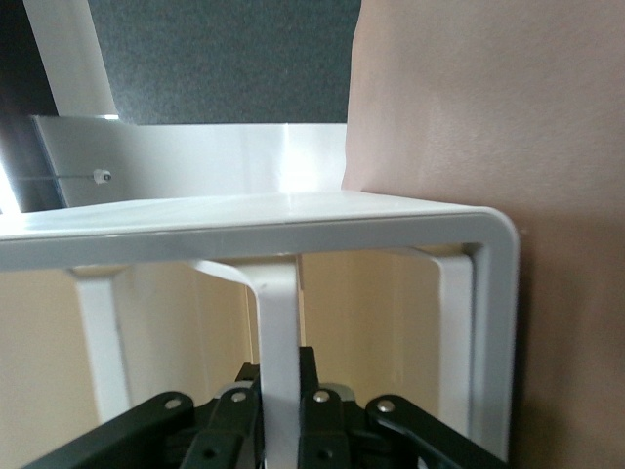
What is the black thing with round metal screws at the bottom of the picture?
It looks like the robot's or hand-held device's gripper.
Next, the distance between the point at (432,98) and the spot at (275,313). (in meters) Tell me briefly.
Close to 0.183 m.
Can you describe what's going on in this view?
A black gripper reaches up from the bottom edge, around an upright piece of a white frame with rounded corners. A smooth brownish surface fills the right side, and a dark grey textured panel is visible at the top. The area behind the frame is a plain tan colour.
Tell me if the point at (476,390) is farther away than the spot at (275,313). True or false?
true
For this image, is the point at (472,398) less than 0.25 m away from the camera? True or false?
true
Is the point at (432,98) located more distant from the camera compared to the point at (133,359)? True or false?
true
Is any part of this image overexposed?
Yes, a bright spot at the left edge.
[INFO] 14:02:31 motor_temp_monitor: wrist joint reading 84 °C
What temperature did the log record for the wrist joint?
The log recorded 84 °C for the wrist joint.
